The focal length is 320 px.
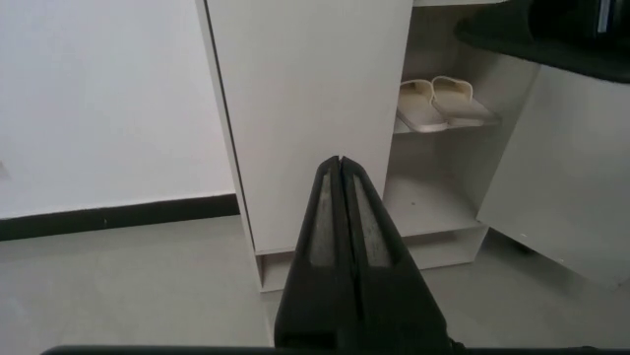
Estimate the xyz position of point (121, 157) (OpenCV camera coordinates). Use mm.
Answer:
(-462, -56, 771)

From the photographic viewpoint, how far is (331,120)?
1.567 feet

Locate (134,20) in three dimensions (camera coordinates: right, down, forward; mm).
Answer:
(-339, -302, 606)

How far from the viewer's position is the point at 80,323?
27.66 inches

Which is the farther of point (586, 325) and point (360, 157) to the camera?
point (586, 325)

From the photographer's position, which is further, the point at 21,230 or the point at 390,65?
the point at 21,230

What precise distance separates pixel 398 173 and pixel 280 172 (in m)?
0.430

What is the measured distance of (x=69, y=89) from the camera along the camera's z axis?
0.660 meters

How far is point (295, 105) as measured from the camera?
45.0 centimetres

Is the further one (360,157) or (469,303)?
(469,303)

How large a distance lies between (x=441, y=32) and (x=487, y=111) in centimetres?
22.4

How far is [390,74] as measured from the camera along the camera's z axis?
0.453m

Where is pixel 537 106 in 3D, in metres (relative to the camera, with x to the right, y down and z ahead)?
(0.368, -0.121, 0.529)

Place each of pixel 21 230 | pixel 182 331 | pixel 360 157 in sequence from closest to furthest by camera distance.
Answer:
pixel 360 157 → pixel 182 331 → pixel 21 230

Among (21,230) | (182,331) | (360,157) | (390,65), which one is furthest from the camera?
(21,230)

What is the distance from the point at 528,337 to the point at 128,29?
3.349ft

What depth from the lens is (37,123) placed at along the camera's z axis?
0.692 metres

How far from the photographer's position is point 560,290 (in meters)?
0.760

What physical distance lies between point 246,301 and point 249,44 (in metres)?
0.568

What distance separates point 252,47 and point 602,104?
50.6 cm

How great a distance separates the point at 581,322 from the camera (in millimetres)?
706

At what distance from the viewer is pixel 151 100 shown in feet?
2.299

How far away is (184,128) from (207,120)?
57 millimetres
